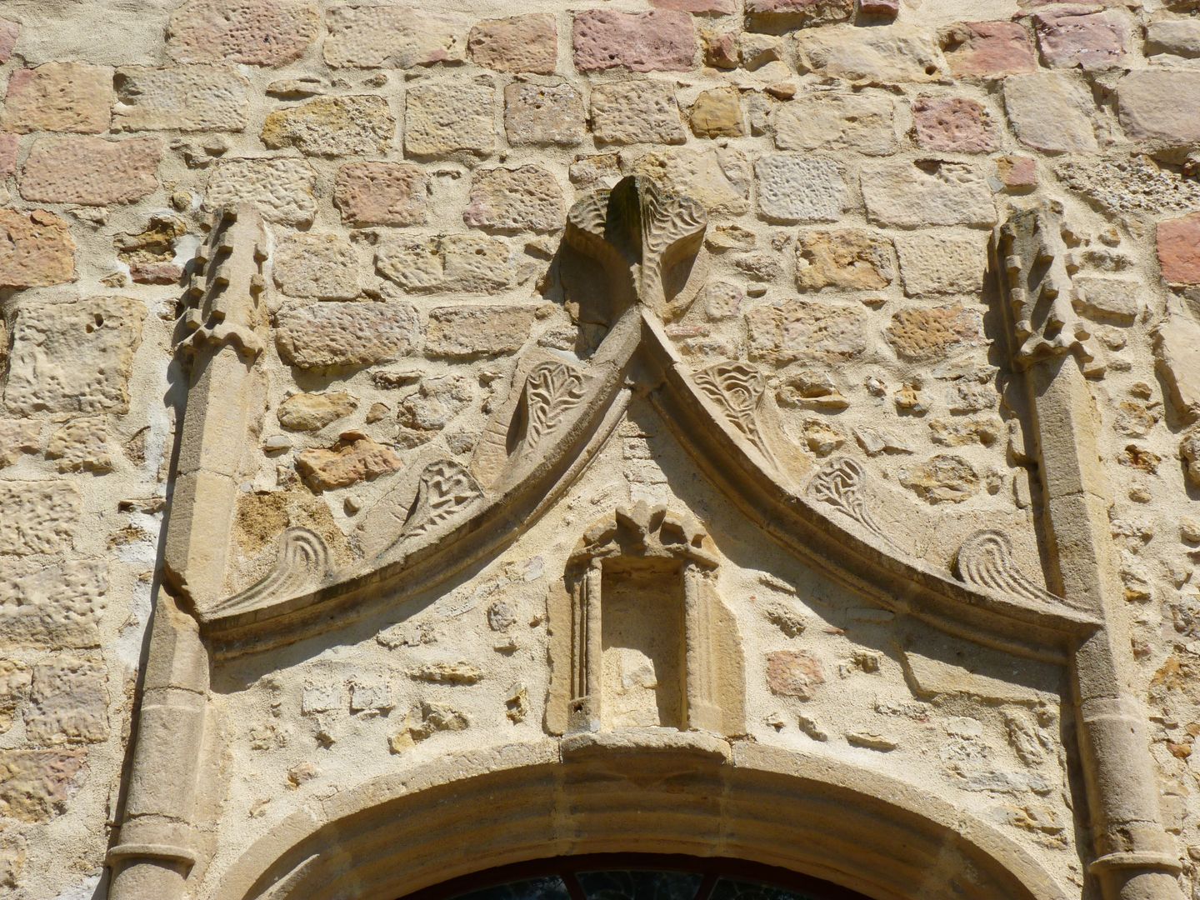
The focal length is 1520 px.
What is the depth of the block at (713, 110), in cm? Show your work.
Endpoints: (689, 115), (743, 115)
Real span ≈ 18.2 cm
Apparent span = 743 - 689 = 54 px
Distance = focal length * real span / apparent span = 1520 * 18.2 / 54 = 512.3 cm
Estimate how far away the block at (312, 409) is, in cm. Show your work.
Endpoints: (277, 411), (355, 408)
Real span ≈ 23.6 cm
Apparent span = sqrt((355 - 277)^2 + (411 - 408)^2) = 78 px
Distance = focal length * real span / apparent span = 1520 * 23.6 / 78 = 459.9 cm
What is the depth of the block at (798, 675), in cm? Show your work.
Endpoints: (766, 677), (824, 677)
Real span ≈ 16.1 cm
Apparent span = 824 - 766 = 58 px
Distance = focal length * real span / apparent span = 1520 * 16.1 / 58 = 421.9 cm
